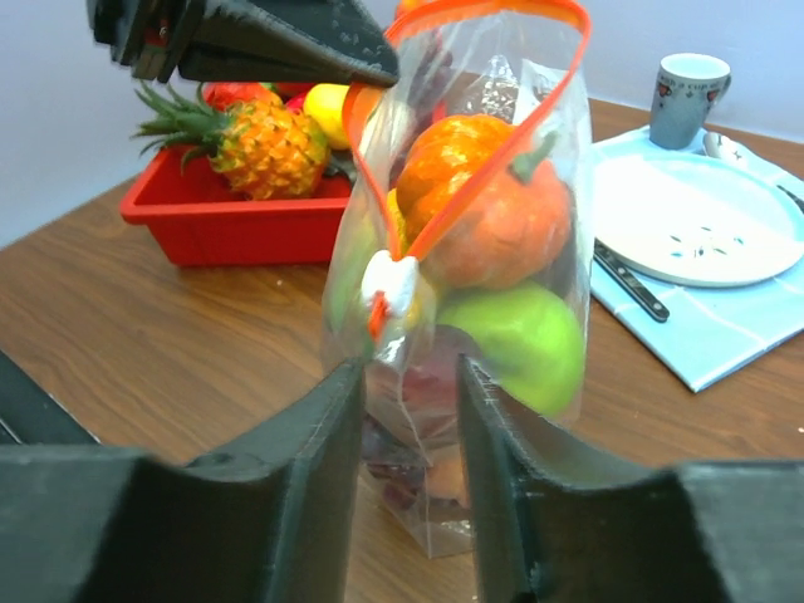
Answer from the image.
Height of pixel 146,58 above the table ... 261 mm.
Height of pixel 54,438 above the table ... 0 mm.
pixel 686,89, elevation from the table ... 75 mm.
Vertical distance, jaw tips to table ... 195 mm.
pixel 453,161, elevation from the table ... 211 mm.
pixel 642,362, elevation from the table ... 0 mm.
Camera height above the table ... 316 mm.
